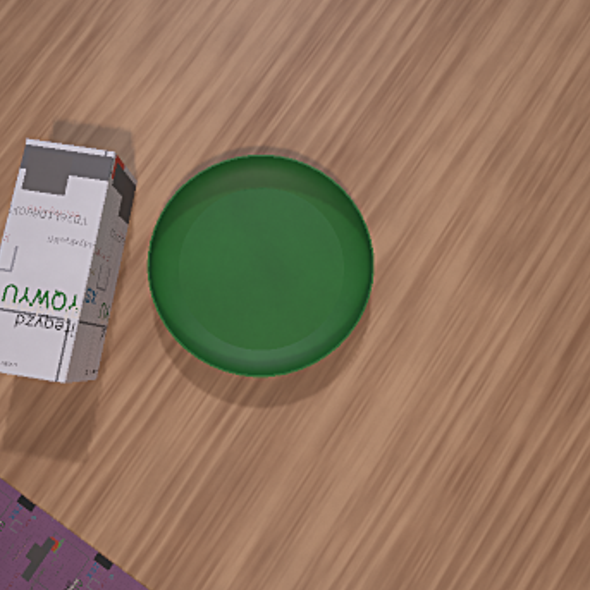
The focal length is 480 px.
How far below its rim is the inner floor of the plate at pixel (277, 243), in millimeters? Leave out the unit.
19

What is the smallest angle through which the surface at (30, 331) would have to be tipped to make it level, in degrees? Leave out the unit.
0

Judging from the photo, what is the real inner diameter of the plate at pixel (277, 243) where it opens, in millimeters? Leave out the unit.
168

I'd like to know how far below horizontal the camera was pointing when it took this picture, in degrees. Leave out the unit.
82

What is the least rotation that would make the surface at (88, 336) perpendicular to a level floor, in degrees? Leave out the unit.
0

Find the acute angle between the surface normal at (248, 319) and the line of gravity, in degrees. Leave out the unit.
0

